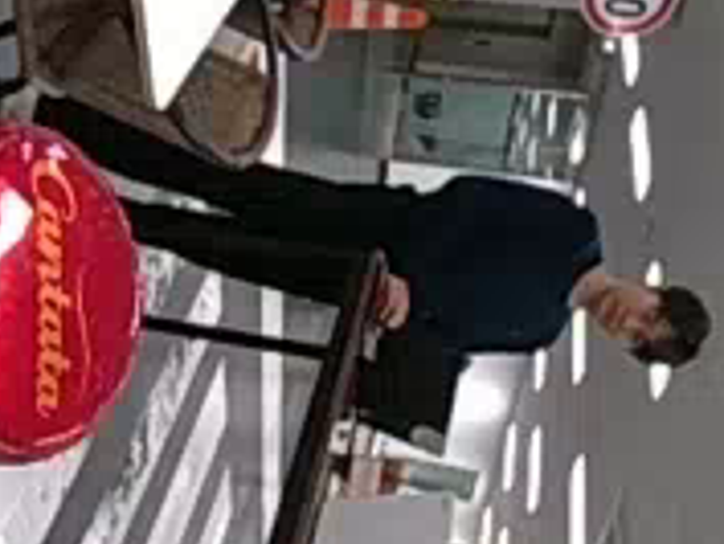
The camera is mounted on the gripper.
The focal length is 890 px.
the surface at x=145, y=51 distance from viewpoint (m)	1.10
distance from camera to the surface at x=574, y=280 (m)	2.22
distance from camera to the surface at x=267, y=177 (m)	2.19
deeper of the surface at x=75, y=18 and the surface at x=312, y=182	surface at x=312, y=182
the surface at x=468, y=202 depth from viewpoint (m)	2.16
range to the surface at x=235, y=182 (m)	2.18
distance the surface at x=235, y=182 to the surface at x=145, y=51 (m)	1.08
